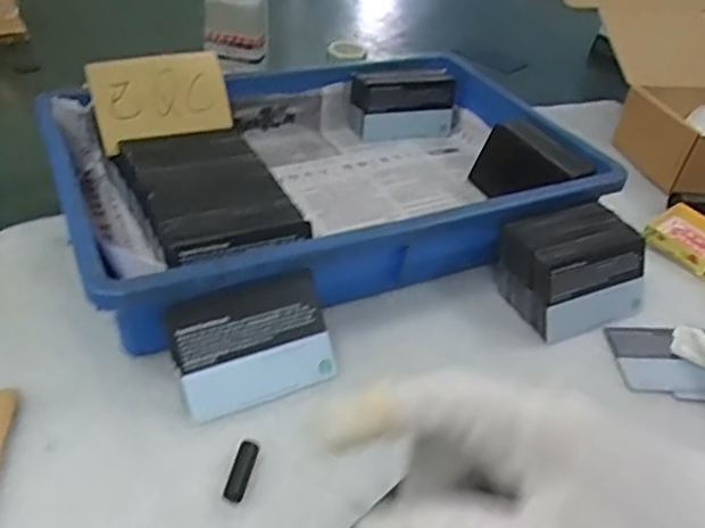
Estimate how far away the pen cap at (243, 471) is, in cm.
31.8
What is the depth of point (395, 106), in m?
0.585
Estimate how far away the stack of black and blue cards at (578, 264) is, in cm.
43.8
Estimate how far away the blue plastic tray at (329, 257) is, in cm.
49.6
